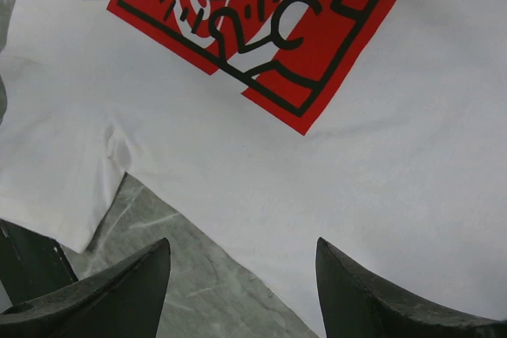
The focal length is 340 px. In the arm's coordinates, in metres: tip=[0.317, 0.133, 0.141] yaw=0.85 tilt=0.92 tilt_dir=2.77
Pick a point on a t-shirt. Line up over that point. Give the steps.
T-shirt: pixel (284, 140)
Where the gripper would land: (318, 225)
Offset right in the image ~ -0.027 m
Offset up in the image ~ 0.067 m
Image right, in the arm's axes = (cos(yaw), sin(yaw)) = (cos(0.85), sin(0.85)) = (0.660, 0.751)
Image up, in the arm's axes = (-sin(yaw), cos(yaw)) = (-0.751, 0.660)
Move = offset right * image right + offset up * image up = -0.027 * (0.660, 0.751) + 0.067 * (-0.751, 0.660) = (-0.068, 0.024) m
Goal = tip + move = (0.317, 0.133) + (-0.068, 0.024) = (0.249, 0.157) m
Distance to move = sqrt((-0.068)**2 + 0.024**2) = 0.072 m
Already lined up (within 0.02 m)? 0.072 >= 0.02, so no
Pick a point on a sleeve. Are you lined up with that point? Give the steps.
Sleeve: pixel (59, 178)
Where the gripper would land: (318, 225)
Offset right in the image ~ -0.298 m
Offset up in the image ~ 0.043 m
Image right, in the arm's axes = (cos(yaw), sin(yaw)) = (cos(0.85), sin(0.85)) = (0.660, 0.751)
Image up, in the arm's axes = (-sin(yaw), cos(yaw)) = (-0.751, 0.660)
Move = offset right * image right + offset up * image up = -0.298 * (0.660, 0.751) + 0.043 * (-0.751, 0.660) = (-0.229, -0.195) m
Goal = tip + move = (0.317, 0.133) + (-0.229, -0.195) = (0.088, -0.062) m
Distance to move = sqrt((-0.229)**2 + (-0.195)**2) = 0.301 m
Lined up (within 0.02 m)? 0.301 >= 0.02, so no
